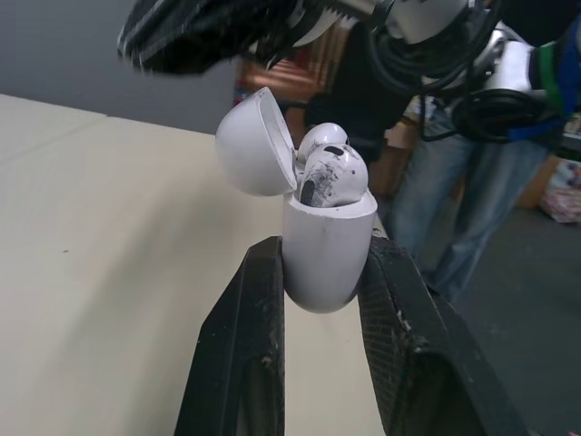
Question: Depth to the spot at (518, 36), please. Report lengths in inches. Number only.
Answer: 10.9

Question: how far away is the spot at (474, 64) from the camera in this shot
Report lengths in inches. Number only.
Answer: 10.1

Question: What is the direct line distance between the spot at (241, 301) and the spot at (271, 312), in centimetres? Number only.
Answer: 0.6

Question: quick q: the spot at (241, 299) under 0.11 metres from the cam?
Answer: Yes.

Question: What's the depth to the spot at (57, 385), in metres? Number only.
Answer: 0.165

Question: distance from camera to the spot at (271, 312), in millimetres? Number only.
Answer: 66

